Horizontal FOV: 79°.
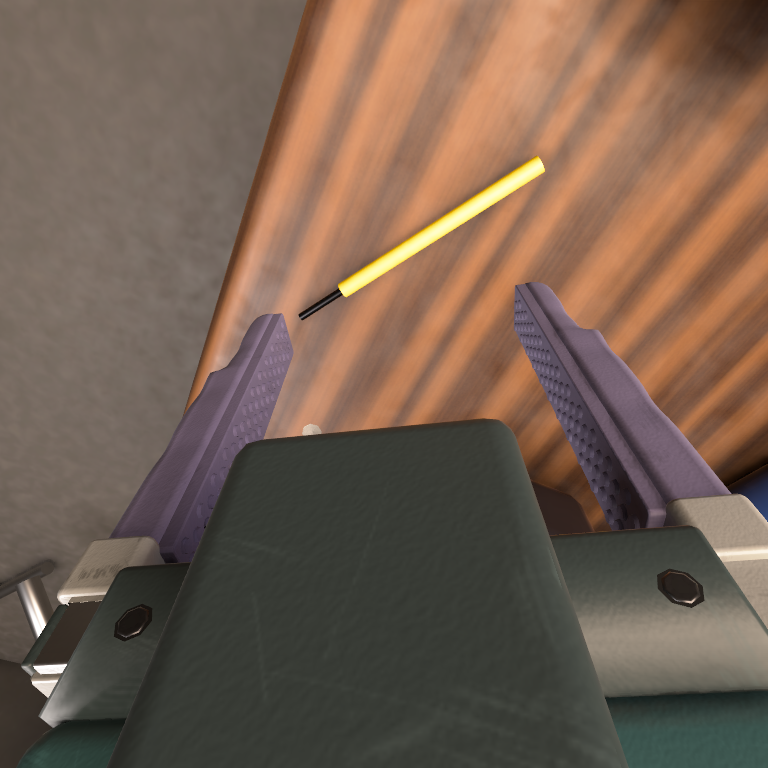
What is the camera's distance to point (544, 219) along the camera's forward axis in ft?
1.082

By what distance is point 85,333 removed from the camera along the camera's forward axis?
119.9 cm

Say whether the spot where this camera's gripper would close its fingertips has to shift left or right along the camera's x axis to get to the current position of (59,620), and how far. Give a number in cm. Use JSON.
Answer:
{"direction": "left", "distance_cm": 5.6}

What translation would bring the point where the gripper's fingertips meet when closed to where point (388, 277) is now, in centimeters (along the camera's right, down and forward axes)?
(-0.2, -5.8, 18.5)

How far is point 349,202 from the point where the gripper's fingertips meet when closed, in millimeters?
192

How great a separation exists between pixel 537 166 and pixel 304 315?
7.57 inches

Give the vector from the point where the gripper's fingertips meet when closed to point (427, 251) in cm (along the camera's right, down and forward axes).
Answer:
(2.7, -7.5, 17.5)

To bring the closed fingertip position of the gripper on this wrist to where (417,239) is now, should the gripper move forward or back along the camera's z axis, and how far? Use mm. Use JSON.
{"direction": "forward", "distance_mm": 160}

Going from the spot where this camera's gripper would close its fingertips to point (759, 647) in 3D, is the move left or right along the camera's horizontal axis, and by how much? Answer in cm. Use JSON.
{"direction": "right", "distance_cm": 3.3}

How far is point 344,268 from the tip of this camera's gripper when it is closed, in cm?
19.6

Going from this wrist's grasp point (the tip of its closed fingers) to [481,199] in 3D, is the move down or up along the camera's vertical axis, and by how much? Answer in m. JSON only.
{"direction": "up", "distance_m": 0.101}

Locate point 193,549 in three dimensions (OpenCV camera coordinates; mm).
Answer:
(-37, 32, 89)

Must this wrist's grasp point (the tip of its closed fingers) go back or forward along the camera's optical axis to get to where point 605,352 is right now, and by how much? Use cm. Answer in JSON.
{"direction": "back", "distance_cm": 5.1}

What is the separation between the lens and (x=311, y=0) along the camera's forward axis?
276 millimetres

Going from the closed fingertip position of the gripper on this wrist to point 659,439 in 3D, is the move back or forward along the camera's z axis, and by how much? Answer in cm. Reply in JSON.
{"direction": "back", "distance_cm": 7.9}

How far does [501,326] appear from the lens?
0.371 meters

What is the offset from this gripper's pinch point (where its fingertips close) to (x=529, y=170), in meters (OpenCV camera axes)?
(0.090, -0.116, 0.136)

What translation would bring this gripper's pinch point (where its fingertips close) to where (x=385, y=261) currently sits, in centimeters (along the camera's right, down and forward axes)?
(-0.4, -6.5, 16.7)
